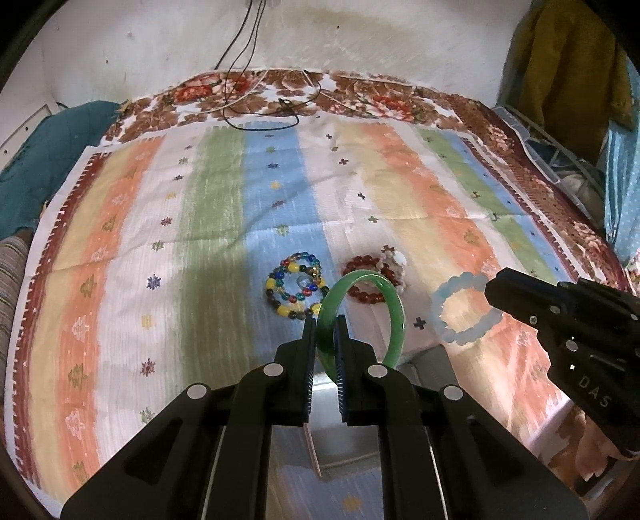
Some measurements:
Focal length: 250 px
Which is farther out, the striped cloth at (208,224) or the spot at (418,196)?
The spot at (418,196).
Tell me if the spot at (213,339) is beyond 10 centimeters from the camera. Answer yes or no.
Yes.
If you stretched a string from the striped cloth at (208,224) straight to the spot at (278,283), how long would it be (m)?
0.148 meters.
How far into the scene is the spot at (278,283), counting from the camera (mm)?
297 millimeters.
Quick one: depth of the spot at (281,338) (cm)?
25.9 centimeters.
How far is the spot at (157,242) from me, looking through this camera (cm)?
30.3 centimeters.
